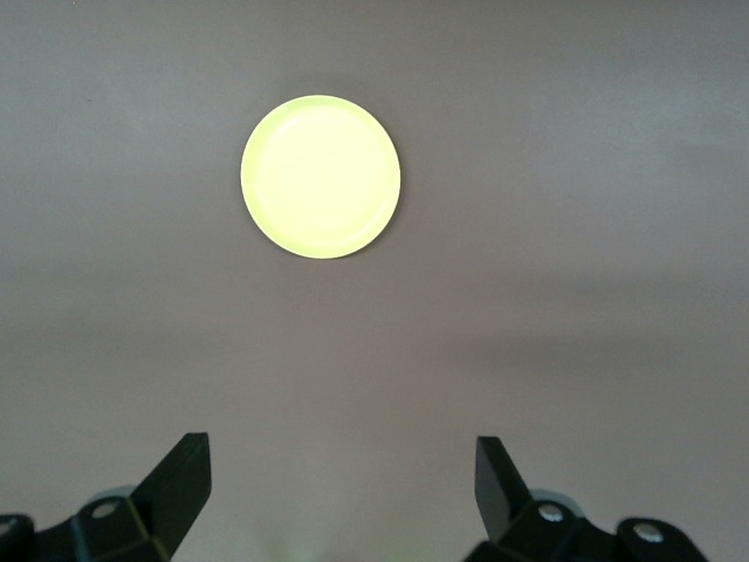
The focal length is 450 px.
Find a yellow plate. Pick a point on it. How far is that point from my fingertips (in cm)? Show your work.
Where the fingertips would meet: pixel (347, 447), depth: about 16.4 cm
Yellow plate: pixel (321, 170), depth: about 53.7 cm
Ahead = object depth - fingertip depth = 53.7 - 16.4 = 37.3 cm
Right of the fingertips: about -5.6 cm
Down from the fingertips: about -19.3 cm
Straight-line distance = sqrt(ahead^2 + right^2 + down^2) = sqrt(37.3^2 + (-5.6)^2 + (-19.3)^2) = 42.4 cm
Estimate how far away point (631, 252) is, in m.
0.558
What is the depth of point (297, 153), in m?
0.533
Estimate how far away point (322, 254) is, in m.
0.552
